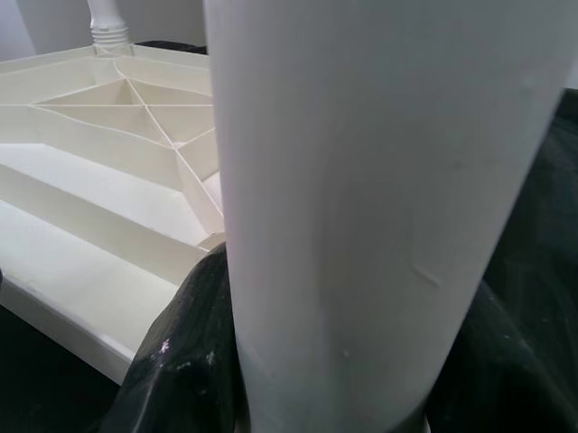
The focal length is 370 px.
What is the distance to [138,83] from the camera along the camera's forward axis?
323mm

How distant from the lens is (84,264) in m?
0.182

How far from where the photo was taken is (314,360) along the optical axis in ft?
0.174

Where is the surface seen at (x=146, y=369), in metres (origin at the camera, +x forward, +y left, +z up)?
(0.055, 0.021, -0.024)

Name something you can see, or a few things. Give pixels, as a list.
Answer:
- leg [380,198]

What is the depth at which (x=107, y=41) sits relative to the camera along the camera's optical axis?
0.381 meters

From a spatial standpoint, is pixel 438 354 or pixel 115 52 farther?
pixel 115 52

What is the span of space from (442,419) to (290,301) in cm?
3.3

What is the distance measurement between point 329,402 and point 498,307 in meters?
0.031

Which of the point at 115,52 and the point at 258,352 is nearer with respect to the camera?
the point at 258,352

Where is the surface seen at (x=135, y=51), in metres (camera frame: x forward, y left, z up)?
(0.402, 0.168, 0.176)

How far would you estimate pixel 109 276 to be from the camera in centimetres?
17.5

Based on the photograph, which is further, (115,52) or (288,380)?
(115,52)

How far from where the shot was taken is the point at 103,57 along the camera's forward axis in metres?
0.388

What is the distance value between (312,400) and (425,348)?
19 millimetres

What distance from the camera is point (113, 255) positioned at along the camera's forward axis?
0.189 m

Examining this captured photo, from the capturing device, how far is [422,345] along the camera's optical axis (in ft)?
0.175
